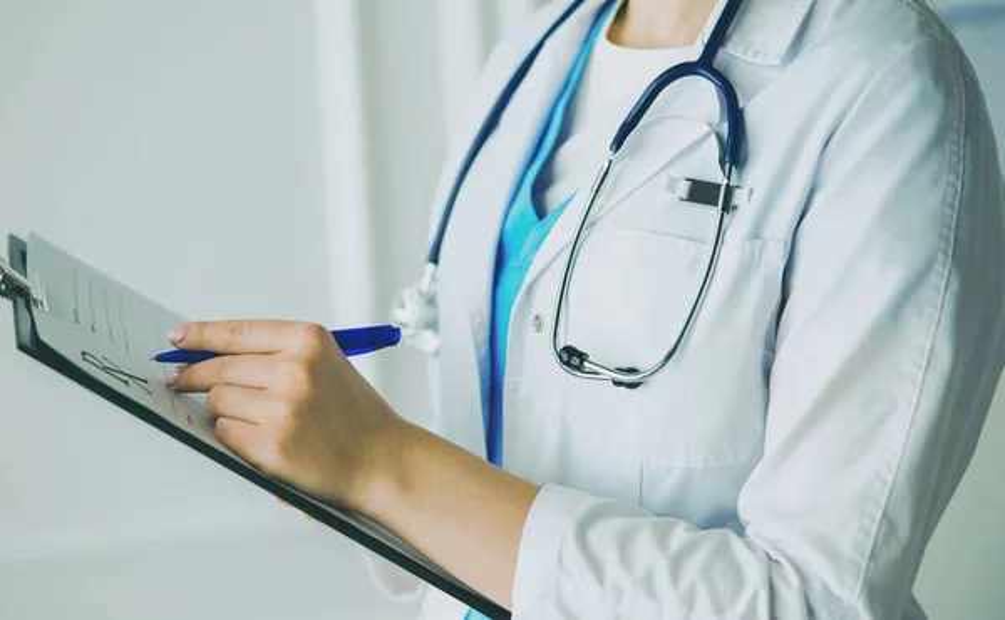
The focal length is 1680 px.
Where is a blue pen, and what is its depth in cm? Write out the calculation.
Position in the image: (342, 337)
Opposite edges: (154, 359), (401, 335)
Size in pixels = sqrt((401 - 154)^2 + (359 - 335)^2) = 248 px
Real size ≈ 13.6 cm
Depth = focal length * real size / size in pixels = 1680 * 13.6 / 248 = 92.1 cm
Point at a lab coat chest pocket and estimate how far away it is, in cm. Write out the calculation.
Position in the image: (645, 329)
Opposite edges: (669, 222), (679, 466)
Size in pixels = sqrt((679 - 669)^2 + (466 - 222)^2) = 244 px
Real size ≈ 13.5 cm
Depth = focal length * real size / size in pixels = 1680 * 13.5 / 244 = 93.0 cm
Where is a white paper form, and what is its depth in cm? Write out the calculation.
Position in the image: (128, 354)
Opposite edges: (30, 267), (476, 595)
Size in pixels = sqrt((476 - 30)^2 + (595 - 267)^2) = 554 px
Real size ≈ 27.8 cm
Depth = focal length * real size / size in pixels = 1680 * 27.8 / 554 = 84.3 cm
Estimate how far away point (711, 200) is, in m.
0.930
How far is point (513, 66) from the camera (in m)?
1.170
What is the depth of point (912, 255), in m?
0.852
